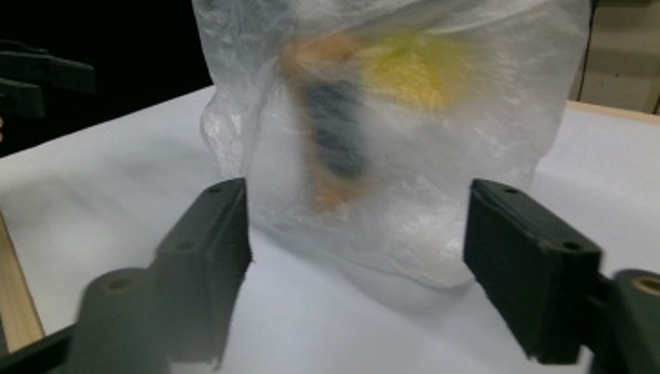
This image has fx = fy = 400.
How far off is the spot at (338, 187) from whoever took this picture? Answer in a sentence. The depth is 10.9in.
What's the depth of the spot at (543, 289) in this frame? Tell me briefly. Approximately 2.8in.
Please determine how far apart the spot at (338, 187) and the spot at (307, 33) are. Tell me briefly. About 4.1in, straight-line.
Which one is farther, camera-wise: the spot at (604, 97) or the spot at (307, 33)? Answer in a sentence. I'd go with the spot at (604, 97).
